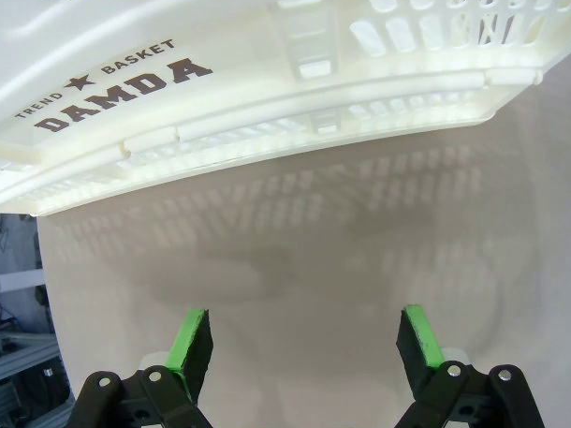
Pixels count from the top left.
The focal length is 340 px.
pixel (208,131) vs pixel (135,232), which is further away Of pixel (208,131) and pixel (135,232), the one sitting further away is pixel (135,232).
pixel (516,229) vs pixel (477,414), which is further away Of pixel (516,229) and pixel (477,414), the one sitting further away is pixel (516,229).
In this picture, how far from the camera is pixel (328,404)? Roughly is fine. Looking through the camera, pixel (328,404) is about 21 cm away.
Compute the depth of pixel (364,190) in camera coordinates. Roughly is fine. The image puts pixel (364,190) at a depth of 21 cm.
I want to know how far pixel (386,263) is from the camera. Roughly is fine. The distance from the camera to pixel (386,263) comes out to 21 cm.
Estimate the true distance between pixel (135,232) and pixel (477,414). Roughly is fine. The estimated distance from pixel (477,414) to pixel (135,232) is 24 cm.
What's the distance between pixel (208,131) and pixel (516,229)? Roughly is fine. The real-world distance between pixel (208,131) and pixel (516,229) is approximately 20 cm.
